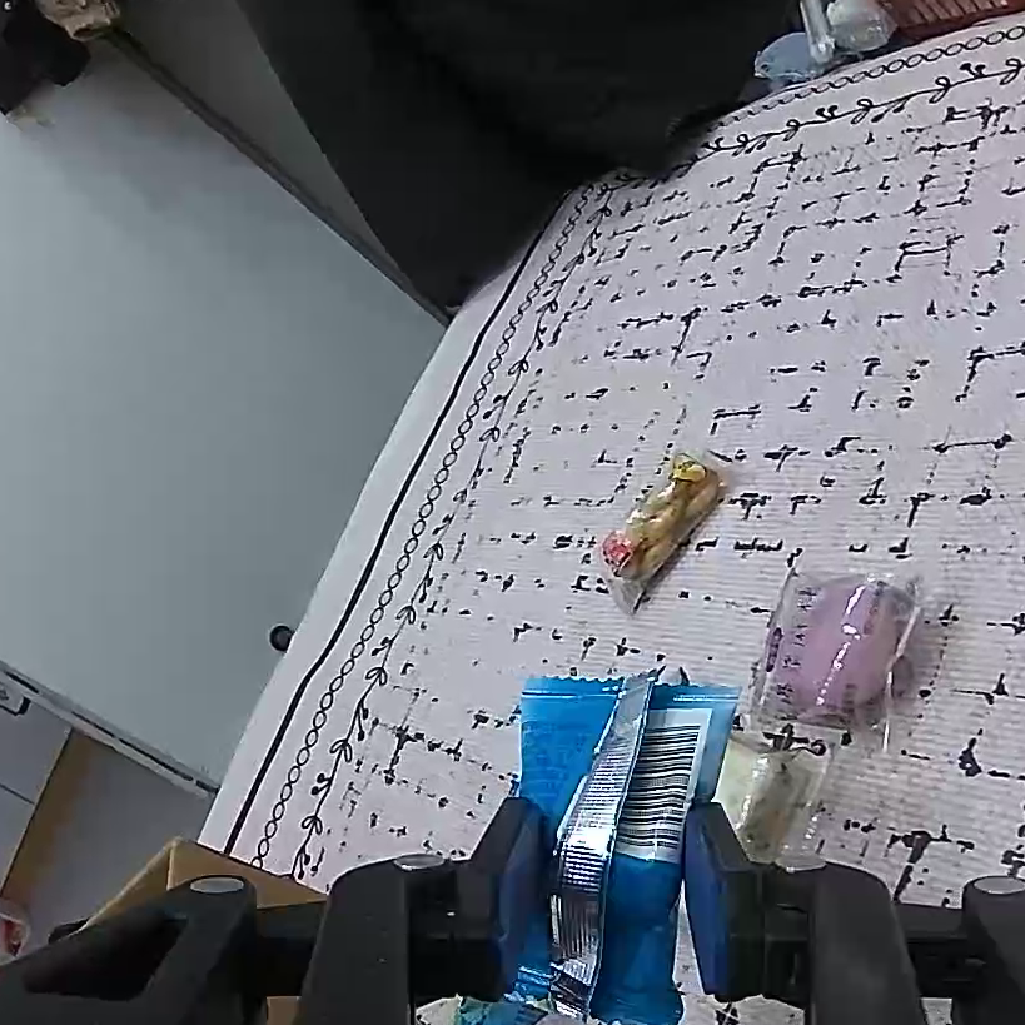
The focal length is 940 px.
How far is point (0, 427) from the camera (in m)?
1.113
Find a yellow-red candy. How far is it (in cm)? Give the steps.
Location: (661, 522)
Edges: (613, 581), (705, 464)
Span in pixels = sqrt((705 - 613)**2 + (581 - 464)**2) = 149 px
Actual span ~ 5.1 cm
Distance = focal length * actual span / span in pixels = 940 * 5.1 / 149 = 32.2 cm
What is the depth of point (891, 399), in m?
0.292
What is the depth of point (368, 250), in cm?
149.8
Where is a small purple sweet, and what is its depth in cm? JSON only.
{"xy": [837, 648], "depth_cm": 22.4}
